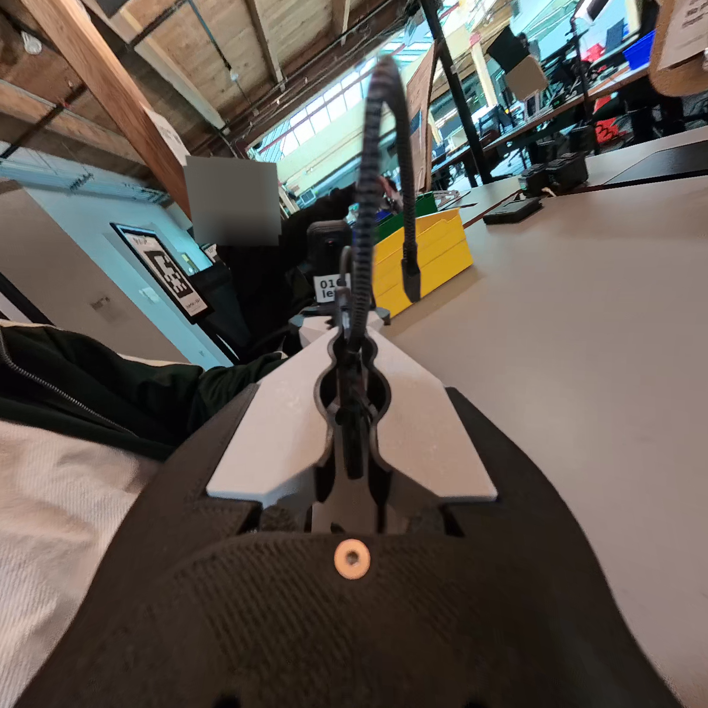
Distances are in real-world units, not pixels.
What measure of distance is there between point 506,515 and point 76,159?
618.4 centimetres

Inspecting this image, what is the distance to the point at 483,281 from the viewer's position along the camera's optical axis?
472 mm

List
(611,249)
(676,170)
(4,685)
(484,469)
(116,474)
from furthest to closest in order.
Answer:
1. (676,170)
2. (611,249)
3. (116,474)
4. (4,685)
5. (484,469)

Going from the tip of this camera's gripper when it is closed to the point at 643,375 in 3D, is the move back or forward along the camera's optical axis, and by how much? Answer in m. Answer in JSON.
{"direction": "forward", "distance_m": 0.056}

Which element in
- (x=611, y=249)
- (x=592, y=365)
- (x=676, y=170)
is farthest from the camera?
(x=676, y=170)

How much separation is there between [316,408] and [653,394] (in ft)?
0.769

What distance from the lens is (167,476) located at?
6.7 cm

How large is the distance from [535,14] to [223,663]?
771.9 centimetres

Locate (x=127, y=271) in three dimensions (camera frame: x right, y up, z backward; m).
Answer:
(-3.020, 1.098, -3.959)

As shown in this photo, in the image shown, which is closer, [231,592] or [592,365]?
[231,592]

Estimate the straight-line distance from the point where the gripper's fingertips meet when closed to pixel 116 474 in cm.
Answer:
29.4

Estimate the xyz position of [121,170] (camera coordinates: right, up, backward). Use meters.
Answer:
(-3.852, 3.038, -4.930)

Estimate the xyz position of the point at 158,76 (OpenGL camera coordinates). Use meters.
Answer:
(-2.446, 3.481, -3.721)

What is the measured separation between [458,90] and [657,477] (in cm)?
178.8

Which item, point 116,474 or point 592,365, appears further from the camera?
point 116,474

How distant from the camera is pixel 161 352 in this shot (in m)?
3.887

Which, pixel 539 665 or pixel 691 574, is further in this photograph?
pixel 691 574

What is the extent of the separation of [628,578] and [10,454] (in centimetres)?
41.6

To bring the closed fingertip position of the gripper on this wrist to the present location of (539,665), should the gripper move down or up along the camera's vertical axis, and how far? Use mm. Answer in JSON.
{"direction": "down", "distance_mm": 56}

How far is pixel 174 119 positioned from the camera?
4.658 meters

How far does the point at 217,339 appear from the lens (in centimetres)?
101.7

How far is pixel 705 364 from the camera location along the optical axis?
7.53 inches

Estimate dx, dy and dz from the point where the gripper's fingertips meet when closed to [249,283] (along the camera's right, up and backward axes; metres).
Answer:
(-0.382, 0.244, -0.929)

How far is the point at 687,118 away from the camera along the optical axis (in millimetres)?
1806

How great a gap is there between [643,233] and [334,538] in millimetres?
472

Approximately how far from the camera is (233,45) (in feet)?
13.075

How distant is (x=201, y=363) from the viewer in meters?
4.195
